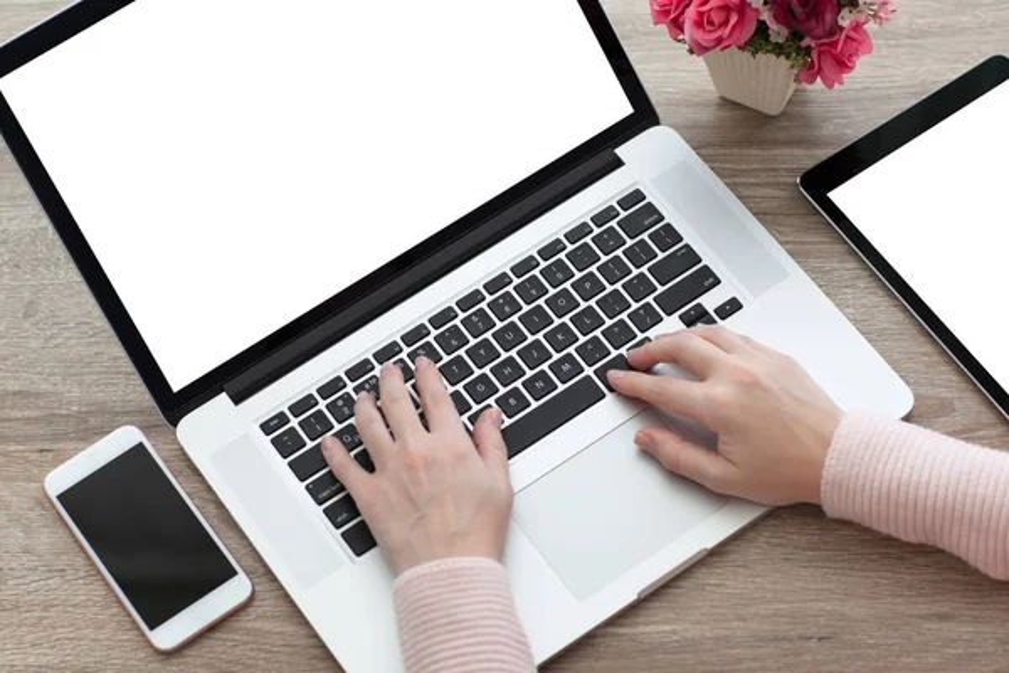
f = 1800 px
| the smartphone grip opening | 6.8 centimeters |
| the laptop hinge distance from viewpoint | 112.2 centimeters |
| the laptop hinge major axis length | 28.5 centimeters |
